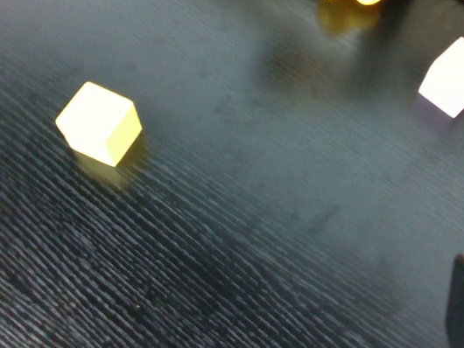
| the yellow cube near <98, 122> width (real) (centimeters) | 4.9 |
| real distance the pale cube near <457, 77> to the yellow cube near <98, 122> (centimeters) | 24.6 |
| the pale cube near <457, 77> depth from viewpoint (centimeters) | 37.6 |
